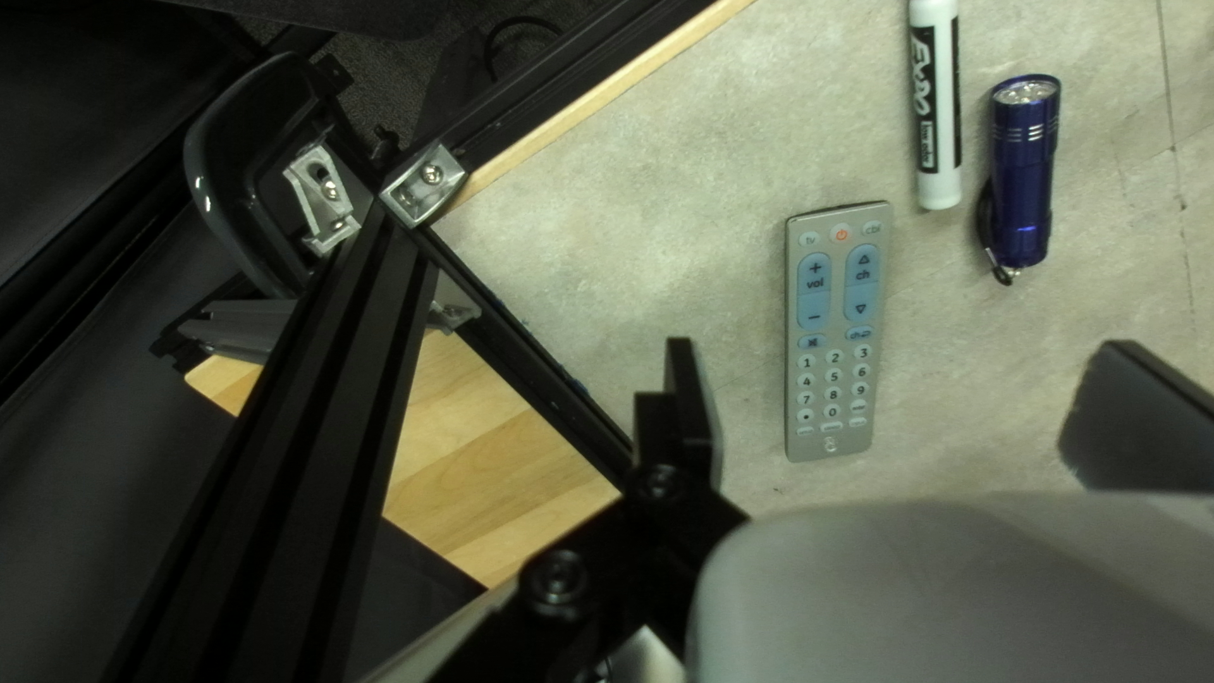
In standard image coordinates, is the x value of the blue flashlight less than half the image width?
No.
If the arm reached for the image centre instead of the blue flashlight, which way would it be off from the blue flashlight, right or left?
Left.
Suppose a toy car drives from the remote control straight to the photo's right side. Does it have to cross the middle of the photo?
No.
